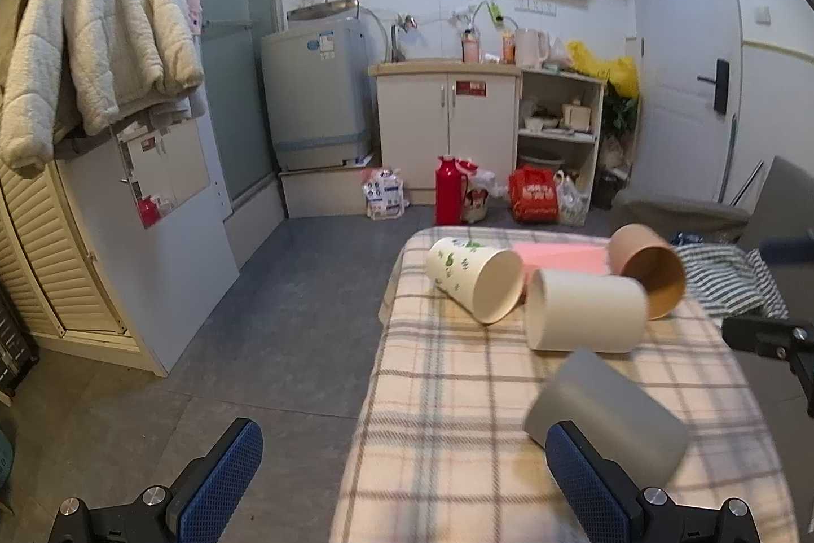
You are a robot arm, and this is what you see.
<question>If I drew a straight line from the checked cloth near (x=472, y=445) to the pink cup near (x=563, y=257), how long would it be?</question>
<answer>Looks like 203 mm.</answer>
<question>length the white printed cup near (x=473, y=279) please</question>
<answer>It's 99 mm long.</answer>
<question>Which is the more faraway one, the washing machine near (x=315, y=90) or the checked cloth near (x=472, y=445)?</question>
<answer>The washing machine, I'd say.</answer>
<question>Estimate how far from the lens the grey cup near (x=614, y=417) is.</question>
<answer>Looks like 166 mm.</answer>
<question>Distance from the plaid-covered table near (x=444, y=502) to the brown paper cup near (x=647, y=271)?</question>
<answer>362 mm</answer>
